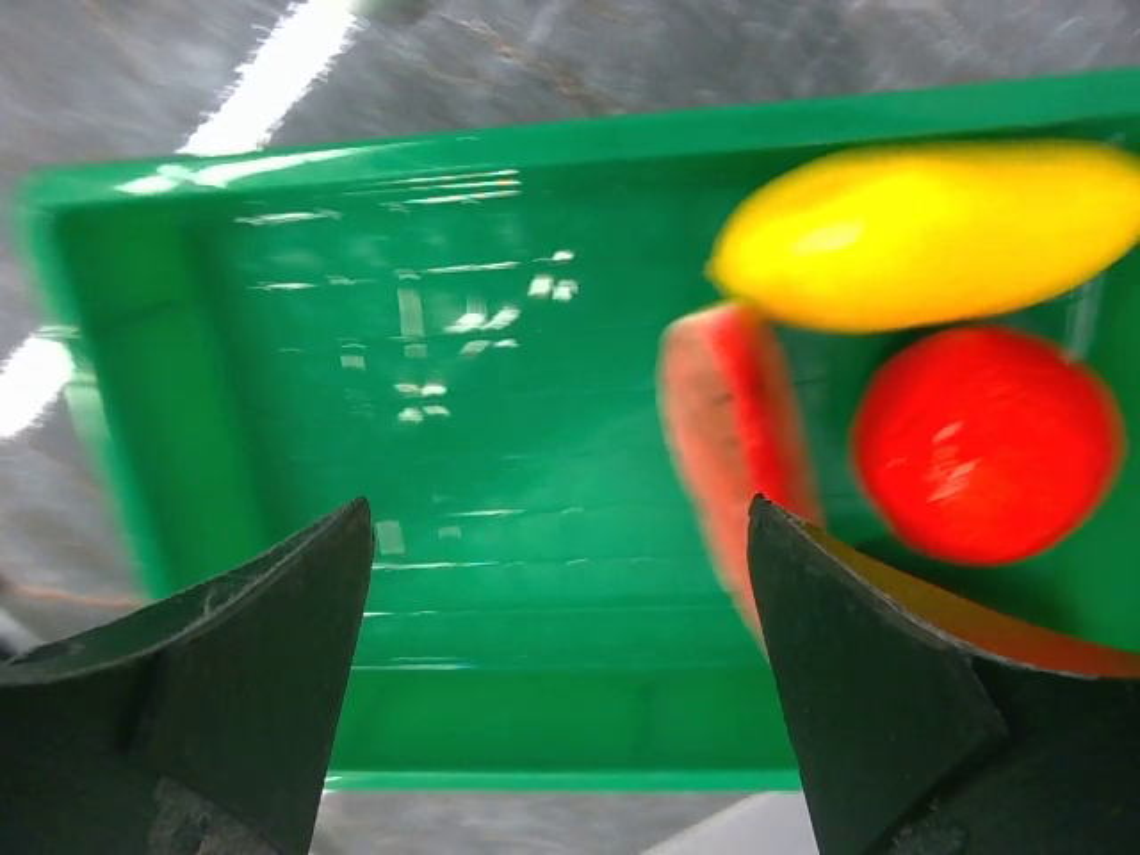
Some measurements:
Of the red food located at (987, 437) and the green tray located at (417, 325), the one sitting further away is the green tray.
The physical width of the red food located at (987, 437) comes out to 3.0in.
